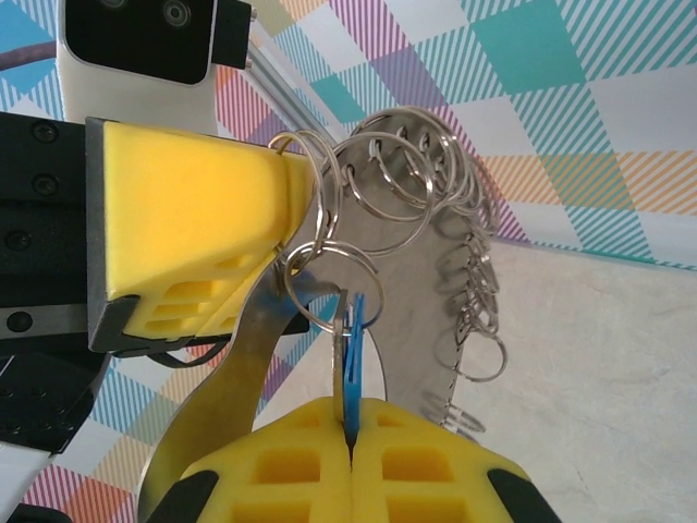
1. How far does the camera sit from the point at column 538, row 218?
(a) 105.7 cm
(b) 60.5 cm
b
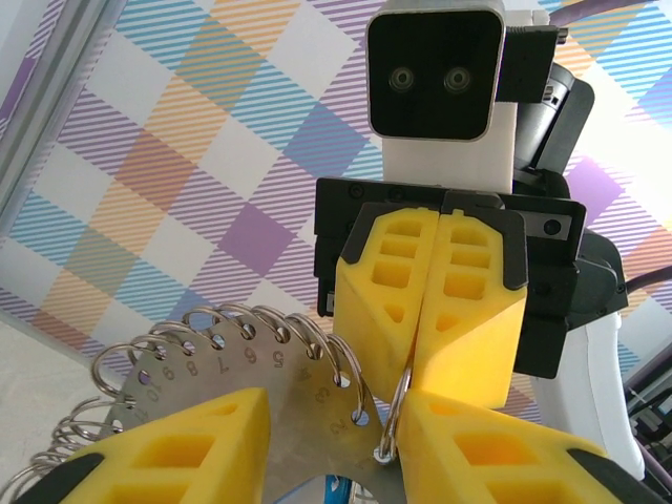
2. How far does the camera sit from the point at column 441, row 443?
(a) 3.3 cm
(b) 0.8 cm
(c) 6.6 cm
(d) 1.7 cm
c
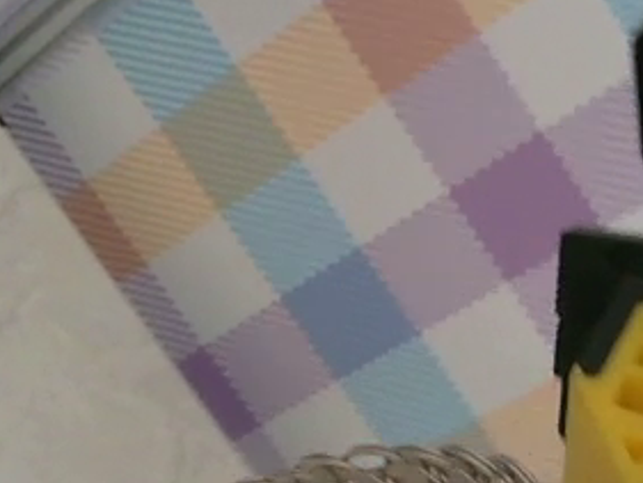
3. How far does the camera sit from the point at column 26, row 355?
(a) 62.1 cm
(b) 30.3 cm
a
